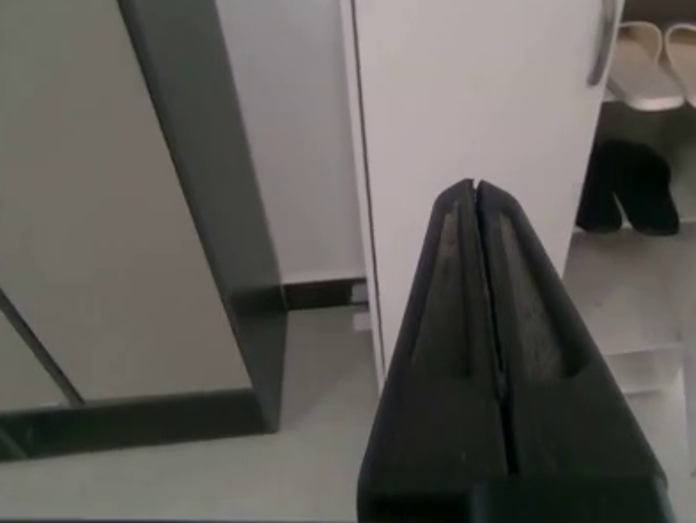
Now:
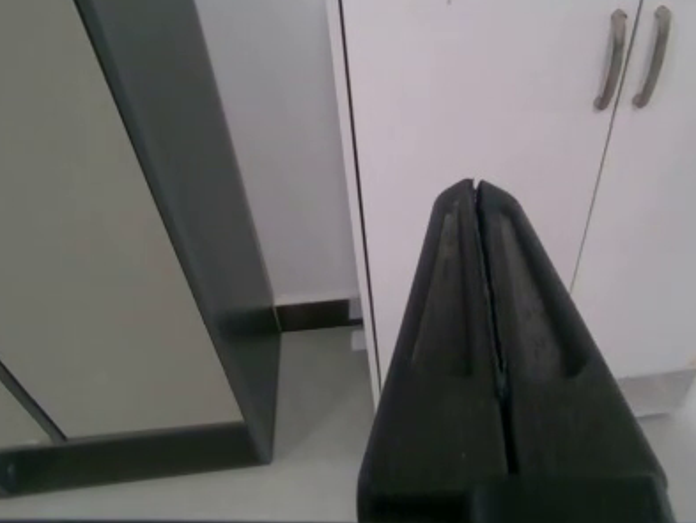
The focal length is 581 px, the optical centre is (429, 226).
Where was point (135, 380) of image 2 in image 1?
[151, 345]
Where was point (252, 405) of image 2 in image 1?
[260, 374]
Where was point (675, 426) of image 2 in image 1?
[667, 403]
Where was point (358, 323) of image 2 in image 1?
[363, 304]
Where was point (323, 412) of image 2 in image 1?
[327, 386]
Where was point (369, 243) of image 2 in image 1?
[374, 215]
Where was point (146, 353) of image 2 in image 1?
[161, 318]
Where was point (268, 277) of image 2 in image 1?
[276, 257]
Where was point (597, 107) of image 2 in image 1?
[590, 82]
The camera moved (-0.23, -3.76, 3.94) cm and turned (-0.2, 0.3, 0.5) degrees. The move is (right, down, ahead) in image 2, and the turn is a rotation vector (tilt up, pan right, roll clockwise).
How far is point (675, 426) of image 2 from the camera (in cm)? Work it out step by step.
In image 1: (667, 403)
Lens distortion: small
Without the rotation = (667, 403) rotated by (0.2, -0.3, -0.5) degrees = (665, 398)
Parallax in y = 398 - 426 = -28 px
Pixels from centre = 398 - 226 = 172 px
Depth = (focal length × move down - pixels from centre × move ahead) / parallax = (581 × (-3.76) - 172 × 3.94) / (-28) = (-2184.56 - 677.68) / (-28) = -2862.24 / (-28) = 102.2 cm
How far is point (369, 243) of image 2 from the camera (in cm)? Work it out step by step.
In image 1: (374, 215)
Lens distortion: small
Without the rotation = (374, 215) rotated by (0.2, -0.3, -0.5) degrees = (371, 213)
Parallax in y = 213 - 243 = -30 px
Pixels from centre = 213 - 226 = -13 px
Depth = (focal length × move down - pixels from centre × move ahead) / parallax = (581 × (-3.76) - (-13) × 3.94) / (-30) = (-2184.56 - (-51.22)) / (-30) = -2133.34 / (-30) = 71.1 cm
